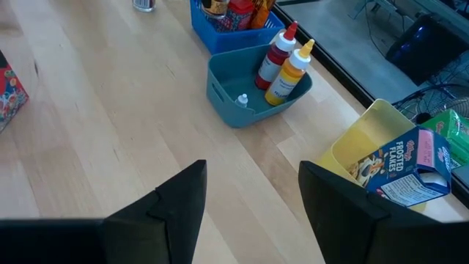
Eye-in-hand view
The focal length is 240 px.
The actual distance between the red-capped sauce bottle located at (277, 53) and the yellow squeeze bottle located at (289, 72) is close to 3.6 cm.
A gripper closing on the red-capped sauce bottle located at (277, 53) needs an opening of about 3.0 cm.
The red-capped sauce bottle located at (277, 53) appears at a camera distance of 35.6 cm.
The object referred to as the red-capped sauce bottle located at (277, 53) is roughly 11.5 cm long.
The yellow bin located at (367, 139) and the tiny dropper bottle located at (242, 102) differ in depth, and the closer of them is the tiny dropper bottle.
